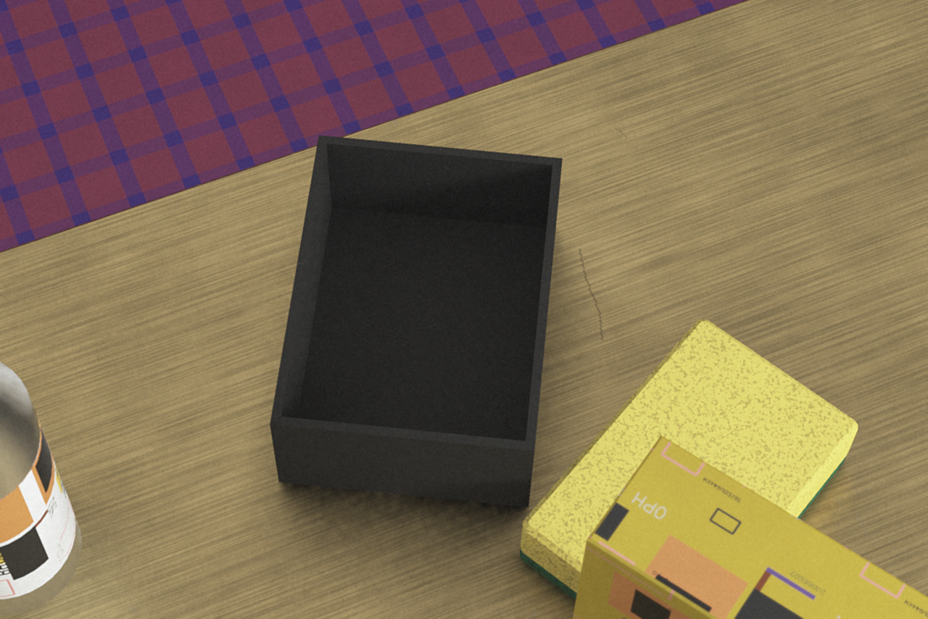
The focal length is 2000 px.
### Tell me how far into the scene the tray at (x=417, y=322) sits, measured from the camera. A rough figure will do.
Depth: 75 cm.

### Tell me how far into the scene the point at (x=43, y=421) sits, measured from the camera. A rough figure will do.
Depth: 73 cm.

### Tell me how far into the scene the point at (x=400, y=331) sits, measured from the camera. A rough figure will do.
Depth: 75 cm.

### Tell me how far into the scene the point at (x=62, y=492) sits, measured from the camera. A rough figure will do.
Depth: 67 cm.

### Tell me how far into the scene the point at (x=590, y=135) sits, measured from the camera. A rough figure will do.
Depth: 80 cm.

